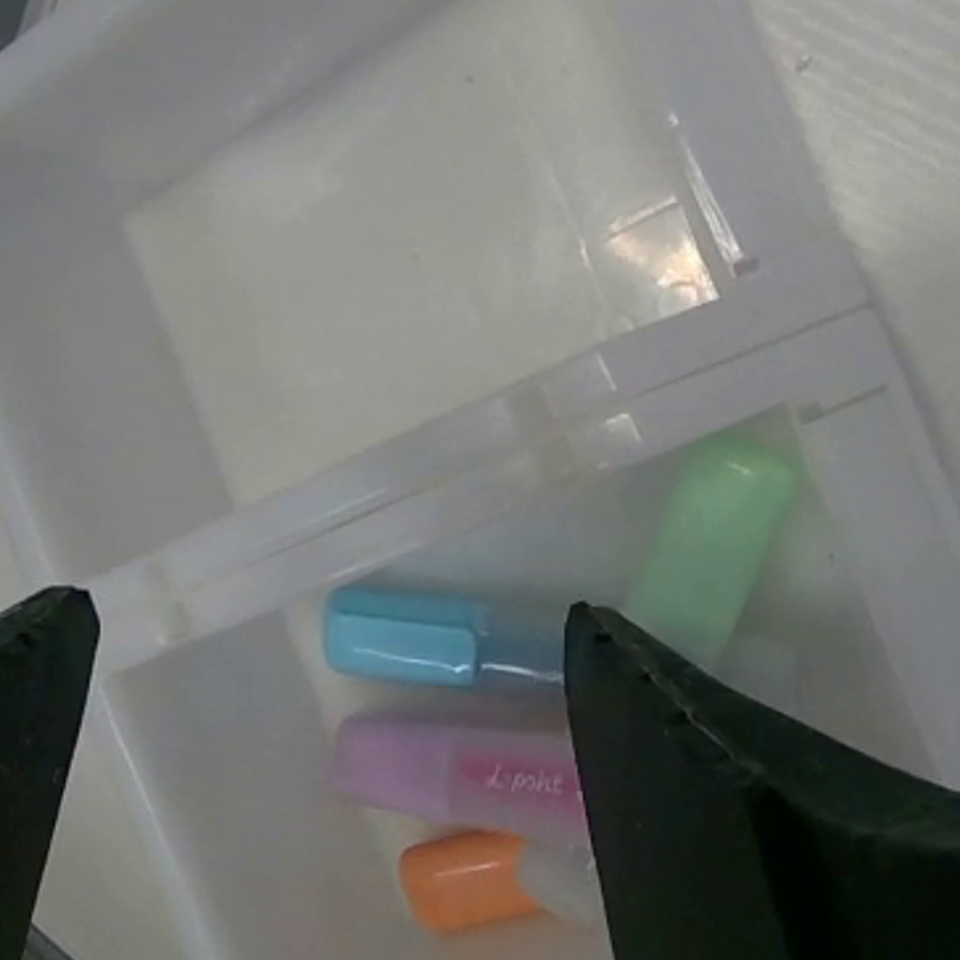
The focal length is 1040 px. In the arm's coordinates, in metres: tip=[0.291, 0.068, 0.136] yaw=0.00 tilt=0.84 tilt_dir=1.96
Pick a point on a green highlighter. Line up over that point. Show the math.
Green highlighter: pixel (729, 502)
Where the gripper would land: (531, 518)
Offset right in the image ≈ 0.049 m
Offset up in the image ≈ 0.009 m
Image right, in the arm's axes = (cos(yaw), sin(yaw)) = (cos(0.00), sin(0.00)) = (1.000, 0.000)
Image up, in the arm's axes = (-sin(yaw), cos(yaw)) = (0.000, 1.000)
Move = offset right · image right + offset up · image up = 0.049 · (1.000, 0.000) + 0.009 · (0.000, 1.000) = (0.049, 0.009) m
Goal = tip + move = (0.291, 0.068) + (0.049, 0.009) = (0.340, 0.077) m
Length of the move = √(0.049² + 0.009²) = 0.050 m
Lined up before the move (within 0.02 m)? 0.050 ≥ 0.02, so no
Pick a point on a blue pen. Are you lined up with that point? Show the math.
Blue pen: pixel (412, 639)
Where the gripper would land: (531, 518)
Offset right in the image ≈ -0.025 m
Offset up in the image ≈ -0.030 m
Image right, in the arm's axes = (cos(yaw), sin(yaw)) = (cos(0.00), sin(0.00)) = (1.000, 0.000)
Image up, in the arm's axes = (-sin(yaw), cos(yaw)) = (0.000, 1.000)
Move = offset right · image right + offset up · image up = -0.025 · (1.000, 0.000) + (-0.030) · (0.000, 1.000) = (-0.025, -0.030) m
Goal = tip + move = (0.291, 0.068) + (-0.025, -0.030) = (0.266, 0.038) m
Length of the move = √((-0.025)² + (-0.030)²) = 0.039 m
Lined up (within 0.02 m)? 0.039 ≥ 0.02, so no
